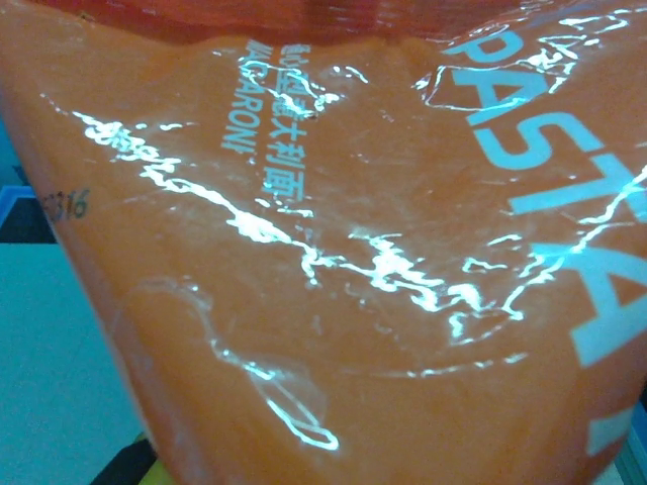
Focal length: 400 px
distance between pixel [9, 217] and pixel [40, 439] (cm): 41.8
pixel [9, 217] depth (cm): 48.4
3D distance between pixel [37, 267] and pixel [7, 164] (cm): 26.8
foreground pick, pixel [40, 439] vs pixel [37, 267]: pixel [40, 439]
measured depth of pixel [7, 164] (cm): 43.8
